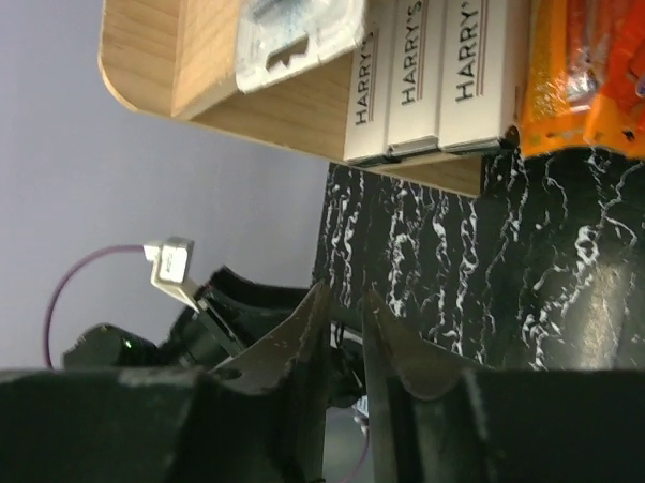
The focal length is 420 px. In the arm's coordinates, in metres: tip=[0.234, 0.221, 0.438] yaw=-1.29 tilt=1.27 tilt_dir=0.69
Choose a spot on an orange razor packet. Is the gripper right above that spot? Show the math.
Orange razor packet: pixel (560, 88)
Where the gripper would land: right of the picture
Error right in the picture: about 0.006 m (as if seen from straight overhead; perspective puts the point's pixel left of the landing spot)
Error up in the picture: about 0.150 m
Picture right, in the arm's axes = (cos(yaw), sin(yaw)) = (cos(-1.29), sin(-1.29)) = (0.277, -0.961)
Picture up, in the arm's axes = (-sin(yaw), cos(yaw)) = (0.961, 0.277)
Move = error right * picture right + error up * picture up = 0.006 * (0.277, -0.961) + 0.150 * (0.961, 0.277) = (0.146, 0.036) m
Goal = tip + move = (0.234, 0.221) + (0.146, 0.036) = (0.380, 0.257) m
Distance to move = sqrt(0.146^2 + 0.036^2) = 0.150 m
Lined up (within 0.02 m)? 0.150 >= 0.02, so no
